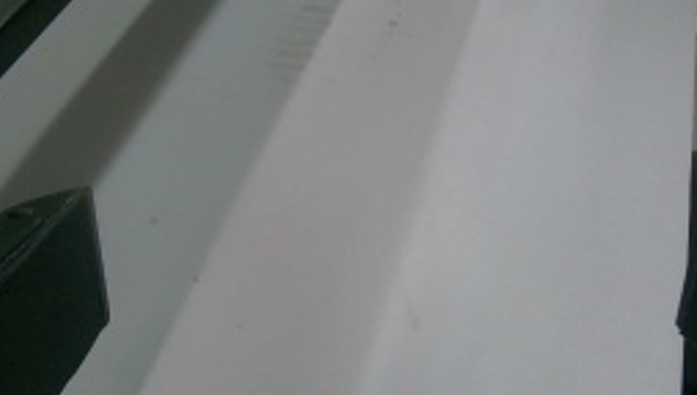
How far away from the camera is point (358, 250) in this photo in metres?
0.30

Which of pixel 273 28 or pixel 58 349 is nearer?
pixel 58 349

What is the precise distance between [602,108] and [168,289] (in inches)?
10.29

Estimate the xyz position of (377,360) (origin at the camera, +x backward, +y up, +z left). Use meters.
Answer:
(-0.272, -0.073, -0.013)

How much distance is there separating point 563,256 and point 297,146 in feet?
0.50

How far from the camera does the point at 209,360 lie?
0.898 feet

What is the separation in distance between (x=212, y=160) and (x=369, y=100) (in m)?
0.10

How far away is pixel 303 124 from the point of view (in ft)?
1.14

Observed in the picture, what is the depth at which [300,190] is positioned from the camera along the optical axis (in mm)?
322

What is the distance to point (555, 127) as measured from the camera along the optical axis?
34.2 cm

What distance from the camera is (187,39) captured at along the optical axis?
0.39 metres

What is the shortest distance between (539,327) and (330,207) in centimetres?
11.7

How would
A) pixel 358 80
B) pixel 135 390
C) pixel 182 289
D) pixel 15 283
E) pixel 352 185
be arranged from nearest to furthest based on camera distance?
pixel 15 283
pixel 135 390
pixel 182 289
pixel 352 185
pixel 358 80

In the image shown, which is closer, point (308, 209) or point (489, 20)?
point (308, 209)

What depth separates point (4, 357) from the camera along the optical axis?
2.71 inches

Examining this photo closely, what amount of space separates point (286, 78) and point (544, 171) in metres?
0.16

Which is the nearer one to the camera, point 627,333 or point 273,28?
point 627,333

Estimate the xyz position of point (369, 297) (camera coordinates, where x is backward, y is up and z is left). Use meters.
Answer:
(-0.289, -0.048, -0.010)

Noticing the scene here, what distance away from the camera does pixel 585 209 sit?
0.31 m

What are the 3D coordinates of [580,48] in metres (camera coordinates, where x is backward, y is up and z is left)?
(-0.375, 0.095, -0.146)

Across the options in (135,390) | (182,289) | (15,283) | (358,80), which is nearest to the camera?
(15,283)

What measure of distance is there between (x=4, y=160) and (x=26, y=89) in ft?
0.18

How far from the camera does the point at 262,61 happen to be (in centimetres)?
37.5
